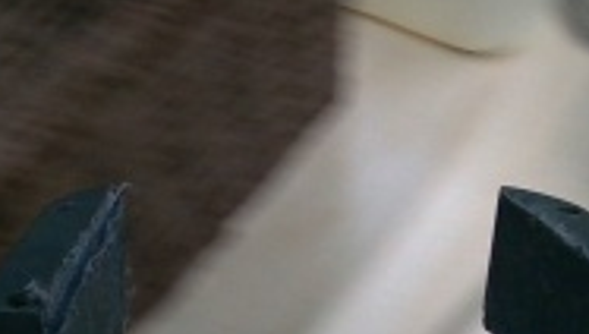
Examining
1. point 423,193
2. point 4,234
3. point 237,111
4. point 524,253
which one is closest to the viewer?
point 524,253

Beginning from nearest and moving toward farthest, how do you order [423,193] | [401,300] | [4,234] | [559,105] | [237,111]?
[4,234] → [237,111] → [401,300] → [423,193] → [559,105]

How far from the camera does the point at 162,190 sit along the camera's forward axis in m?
0.197

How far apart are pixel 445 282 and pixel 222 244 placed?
79 mm

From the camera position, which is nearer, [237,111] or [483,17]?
[237,111]

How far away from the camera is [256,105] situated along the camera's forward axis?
0.221m

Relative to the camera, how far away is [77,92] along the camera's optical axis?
0.466ft

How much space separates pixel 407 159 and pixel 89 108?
0.150 m

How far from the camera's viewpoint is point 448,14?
0.932 feet

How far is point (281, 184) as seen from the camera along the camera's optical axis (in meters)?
0.263

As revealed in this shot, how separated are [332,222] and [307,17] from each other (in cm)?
7.6

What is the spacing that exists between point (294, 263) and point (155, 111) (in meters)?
0.093

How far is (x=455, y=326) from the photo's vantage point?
22.8cm

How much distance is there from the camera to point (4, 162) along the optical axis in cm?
13.4

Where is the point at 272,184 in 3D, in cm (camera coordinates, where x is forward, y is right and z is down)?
(25.8, -0.9, 0.7)

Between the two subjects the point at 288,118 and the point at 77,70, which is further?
the point at 288,118

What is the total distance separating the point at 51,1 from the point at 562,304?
11.73 inches

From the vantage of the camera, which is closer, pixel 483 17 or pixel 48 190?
pixel 48 190

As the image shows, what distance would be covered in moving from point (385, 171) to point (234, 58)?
0.094 meters

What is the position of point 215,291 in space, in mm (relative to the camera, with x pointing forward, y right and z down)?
(238, -28, 44)

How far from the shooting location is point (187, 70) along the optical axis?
0.574 ft

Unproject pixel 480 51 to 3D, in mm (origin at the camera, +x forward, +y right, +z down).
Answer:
(296, 78, -48)

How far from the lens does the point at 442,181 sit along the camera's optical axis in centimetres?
26.1
